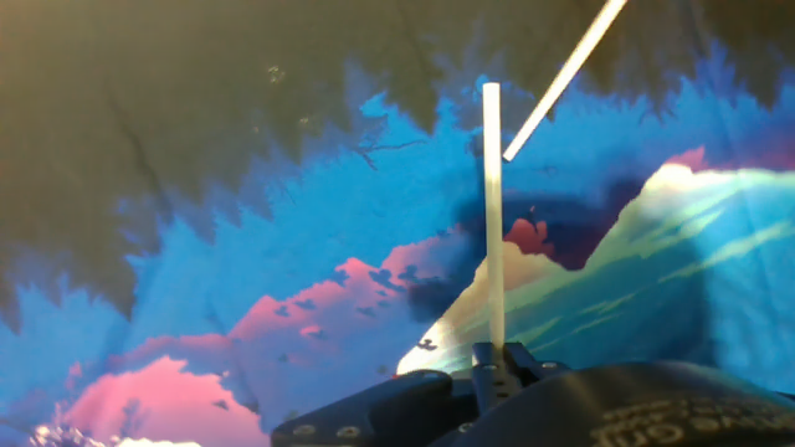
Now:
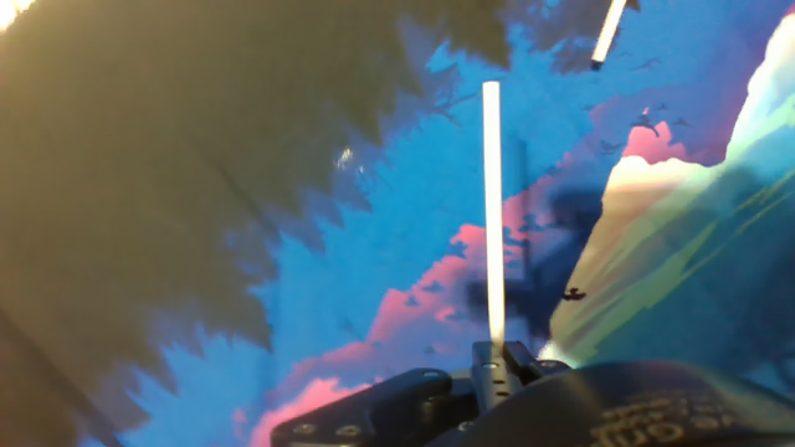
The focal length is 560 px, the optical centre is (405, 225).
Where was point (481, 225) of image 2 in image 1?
[366, 262]
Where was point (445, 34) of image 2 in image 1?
[384, 86]
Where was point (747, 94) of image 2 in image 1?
[616, 219]
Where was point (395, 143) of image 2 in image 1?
[311, 165]
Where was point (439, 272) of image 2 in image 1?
[316, 293]
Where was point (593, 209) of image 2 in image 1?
[465, 277]
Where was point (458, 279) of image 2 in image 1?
[332, 304]
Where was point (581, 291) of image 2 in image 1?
[434, 343]
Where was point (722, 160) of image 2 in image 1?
[580, 268]
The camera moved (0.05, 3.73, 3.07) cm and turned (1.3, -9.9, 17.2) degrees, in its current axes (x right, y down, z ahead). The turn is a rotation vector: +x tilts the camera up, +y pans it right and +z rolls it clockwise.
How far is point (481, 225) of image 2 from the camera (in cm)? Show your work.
In image 1: (366, 262)
Lens distortion: small
With the camera's turn undone = (366, 262) rotated by (-1.3, 9.9, -17.2) degrees = (476, 270)
Shift in y = 270 - 225 = 45 px
Pixels from centre = 270 - 225 = 45 px
Depth = (focal length · move down - pixels from centre · move ahead) / shift = (560 · 3.73 - 45 · 3.07) / 45 = (2088.8 - 138.15) / 45 = 1950.65 / 45 = 43.3 cm
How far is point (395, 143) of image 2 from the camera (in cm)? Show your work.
In image 1: (311, 165)
Lens distortion: small
With the camera's turn undone = (311, 165) rotated by (-1.3, 9.9, -17.2) degrees = (396, 194)
Shift in y = 194 - 143 = 51 px
Pixels from centre = 194 - 225 = -31 px
Depth = (focal length · move down - pixels from centre · move ahead) / shift = (560 · 3.73 - (-31) · 3.07) / 51 = (2088.8 - (-95.17)) / 51 = 2183.97 / 51 = 42.8 cm
